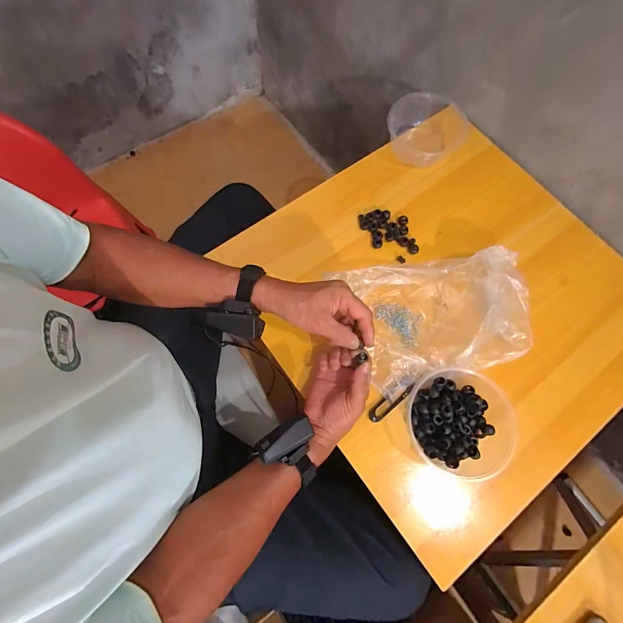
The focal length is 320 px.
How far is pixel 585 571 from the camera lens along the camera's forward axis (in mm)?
425

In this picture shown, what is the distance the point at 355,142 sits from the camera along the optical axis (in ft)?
3.660

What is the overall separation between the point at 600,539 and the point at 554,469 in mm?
94

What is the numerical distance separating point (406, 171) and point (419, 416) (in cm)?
45.8

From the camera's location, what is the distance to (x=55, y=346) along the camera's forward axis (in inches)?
9.76

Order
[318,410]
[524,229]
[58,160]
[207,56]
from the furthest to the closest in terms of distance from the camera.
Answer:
1. [207,56]
2. [58,160]
3. [524,229]
4. [318,410]

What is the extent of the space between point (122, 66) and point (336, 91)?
66.6cm

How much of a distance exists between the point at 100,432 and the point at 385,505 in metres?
0.377

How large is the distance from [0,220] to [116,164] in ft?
3.810

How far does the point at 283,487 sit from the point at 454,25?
2.706 ft

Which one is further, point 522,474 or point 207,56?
point 207,56

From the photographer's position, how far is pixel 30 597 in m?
0.177

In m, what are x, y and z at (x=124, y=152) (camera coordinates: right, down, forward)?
(-0.692, -0.588, 1.198)

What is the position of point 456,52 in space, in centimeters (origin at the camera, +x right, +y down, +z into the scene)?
(27.8, -49.7, 62.0)

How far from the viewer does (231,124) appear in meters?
1.292

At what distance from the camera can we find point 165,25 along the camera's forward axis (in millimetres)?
980

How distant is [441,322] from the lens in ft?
1.720

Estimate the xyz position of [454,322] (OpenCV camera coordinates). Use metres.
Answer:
(0.229, 0.017, 0.518)

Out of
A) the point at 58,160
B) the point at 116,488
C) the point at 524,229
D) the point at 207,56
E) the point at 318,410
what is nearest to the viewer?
the point at 116,488

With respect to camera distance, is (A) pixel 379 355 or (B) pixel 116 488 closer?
(B) pixel 116 488

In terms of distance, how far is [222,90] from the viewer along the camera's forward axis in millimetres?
1231

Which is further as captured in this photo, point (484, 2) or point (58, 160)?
point (58, 160)

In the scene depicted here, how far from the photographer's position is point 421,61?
70.3 centimetres
